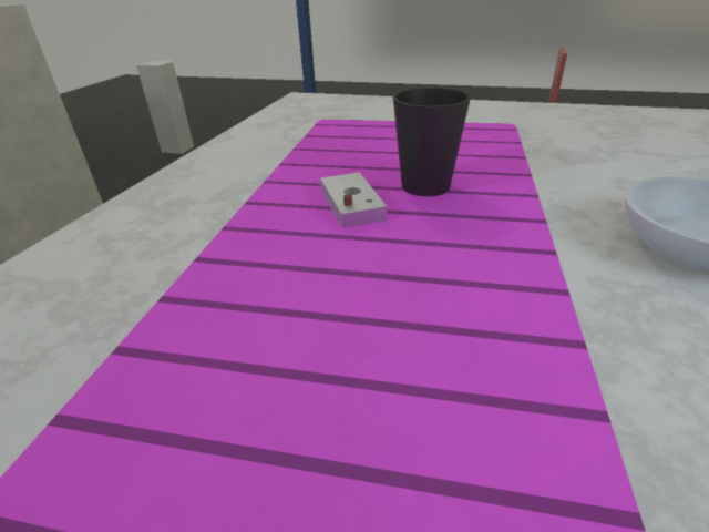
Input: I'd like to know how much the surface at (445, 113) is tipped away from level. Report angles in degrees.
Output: 83°
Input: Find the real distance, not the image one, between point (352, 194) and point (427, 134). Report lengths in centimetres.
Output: 8.4 cm
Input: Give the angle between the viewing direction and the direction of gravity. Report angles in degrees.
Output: 55°
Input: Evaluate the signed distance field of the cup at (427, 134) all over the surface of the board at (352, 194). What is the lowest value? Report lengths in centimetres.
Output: 3.4 cm
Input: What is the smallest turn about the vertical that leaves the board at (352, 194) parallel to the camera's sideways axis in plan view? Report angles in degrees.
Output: 73°
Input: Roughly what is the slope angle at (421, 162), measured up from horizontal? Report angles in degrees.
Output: 83°
